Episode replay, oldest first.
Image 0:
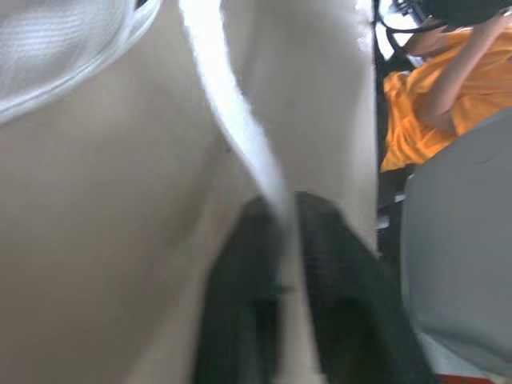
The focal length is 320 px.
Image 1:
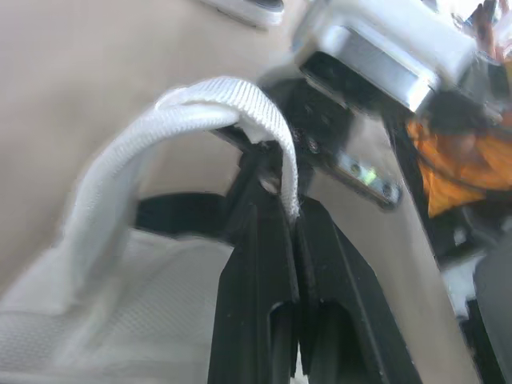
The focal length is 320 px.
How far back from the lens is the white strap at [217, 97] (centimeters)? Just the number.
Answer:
7.2
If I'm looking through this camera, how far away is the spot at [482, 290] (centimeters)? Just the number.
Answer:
26.6
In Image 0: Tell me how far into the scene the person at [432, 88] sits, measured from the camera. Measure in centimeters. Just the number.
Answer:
89.2
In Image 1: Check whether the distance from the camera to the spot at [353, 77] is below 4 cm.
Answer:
Nope.
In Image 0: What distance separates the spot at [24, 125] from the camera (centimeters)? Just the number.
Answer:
8.4
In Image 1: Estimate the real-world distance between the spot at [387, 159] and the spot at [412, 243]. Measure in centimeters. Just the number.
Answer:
10.8
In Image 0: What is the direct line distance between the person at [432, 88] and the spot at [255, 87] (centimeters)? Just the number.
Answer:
92.8
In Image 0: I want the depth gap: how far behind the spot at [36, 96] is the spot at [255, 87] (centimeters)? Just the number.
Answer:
5.8
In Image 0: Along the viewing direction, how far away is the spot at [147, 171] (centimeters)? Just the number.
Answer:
10.2
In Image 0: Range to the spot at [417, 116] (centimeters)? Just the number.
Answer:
91.1
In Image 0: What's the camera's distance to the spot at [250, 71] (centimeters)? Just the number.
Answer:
14.9
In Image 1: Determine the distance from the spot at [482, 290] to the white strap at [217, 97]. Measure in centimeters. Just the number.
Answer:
29.6
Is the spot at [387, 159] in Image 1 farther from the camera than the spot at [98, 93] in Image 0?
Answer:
Yep.
